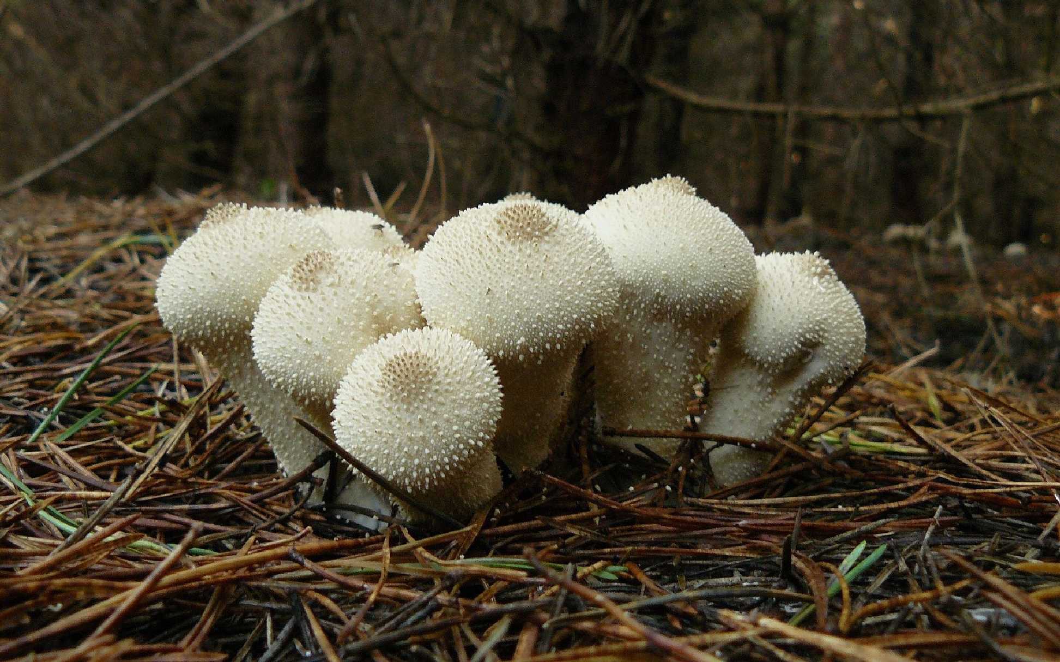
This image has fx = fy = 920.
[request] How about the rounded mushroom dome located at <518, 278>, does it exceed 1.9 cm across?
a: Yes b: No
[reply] a
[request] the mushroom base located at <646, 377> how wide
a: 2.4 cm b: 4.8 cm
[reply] a
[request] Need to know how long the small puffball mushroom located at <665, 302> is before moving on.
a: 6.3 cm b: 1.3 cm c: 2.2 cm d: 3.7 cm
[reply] a
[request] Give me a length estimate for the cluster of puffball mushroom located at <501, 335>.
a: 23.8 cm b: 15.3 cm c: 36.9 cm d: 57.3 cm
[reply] b
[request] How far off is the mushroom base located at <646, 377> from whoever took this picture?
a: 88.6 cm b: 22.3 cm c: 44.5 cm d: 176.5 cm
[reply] b
